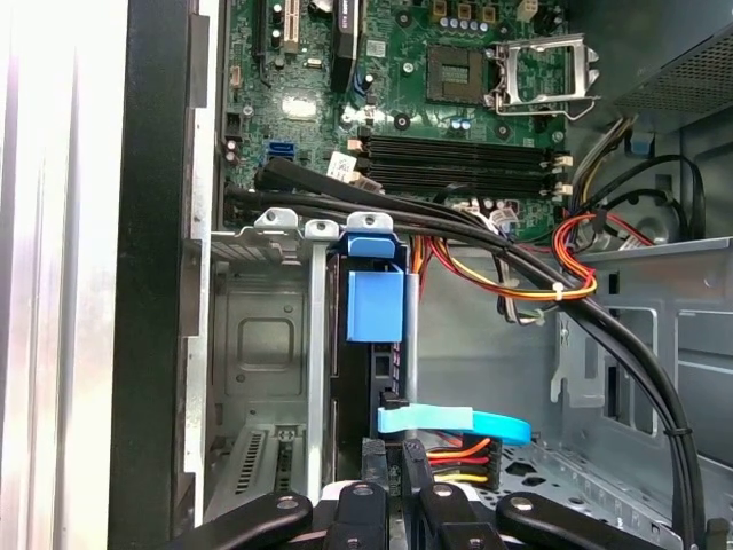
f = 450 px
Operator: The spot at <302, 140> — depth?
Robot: Around 30.5 cm
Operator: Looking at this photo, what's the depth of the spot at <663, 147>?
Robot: Around 35.8 cm
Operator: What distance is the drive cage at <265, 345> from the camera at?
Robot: Around 31.2 cm
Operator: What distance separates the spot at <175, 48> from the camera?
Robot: Around 14.5 cm
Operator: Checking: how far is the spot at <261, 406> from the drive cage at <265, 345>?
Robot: Around 4.1 cm
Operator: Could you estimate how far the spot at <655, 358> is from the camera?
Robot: Around 22.1 cm
